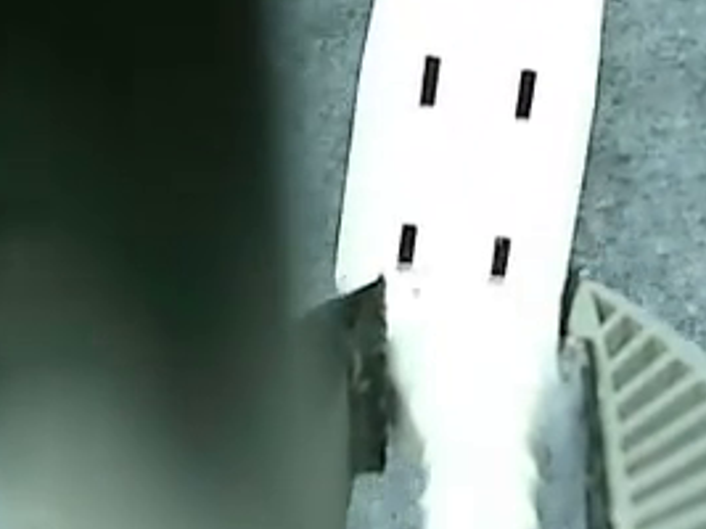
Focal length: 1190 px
How far are the point at 704,9 and the white socket block @ 479,138 from each other (millimeters)? No need to be exact. Tell me briefly.
Looks like 39 mm.
What's the z-distance of the white socket block @ 479,138 from the camera (millimeters)? No need to be exact. Tell me briefly.
Somewhere near 146 mm.
Out of the point at 516,138 and the point at 672,366, which one is the farther away? Tell me briefly.
I'd go with the point at 516,138.
